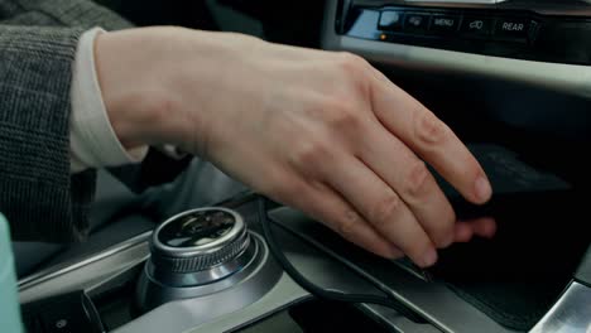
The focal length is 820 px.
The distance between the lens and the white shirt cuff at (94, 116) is 42.3 cm.
